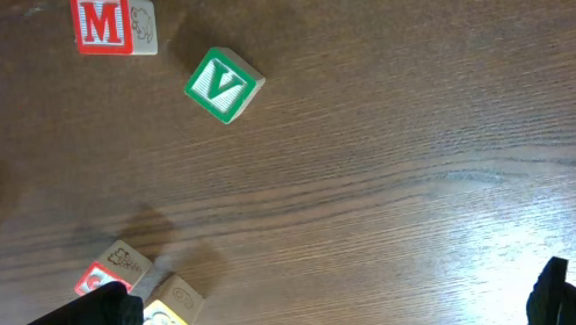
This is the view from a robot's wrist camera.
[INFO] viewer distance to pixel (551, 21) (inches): 8.1
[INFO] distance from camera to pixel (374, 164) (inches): 9.5
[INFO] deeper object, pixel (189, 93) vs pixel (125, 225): pixel (125, 225)
